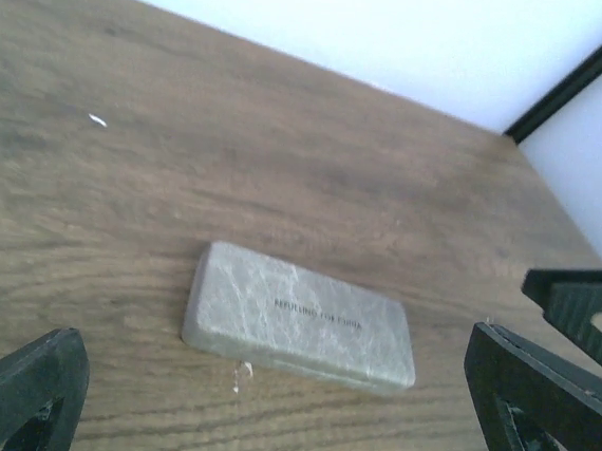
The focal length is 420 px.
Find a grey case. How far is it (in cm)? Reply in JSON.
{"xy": [262, 311], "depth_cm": 26.0}
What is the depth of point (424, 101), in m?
0.748
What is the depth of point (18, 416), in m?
0.071
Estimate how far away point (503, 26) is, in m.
0.647
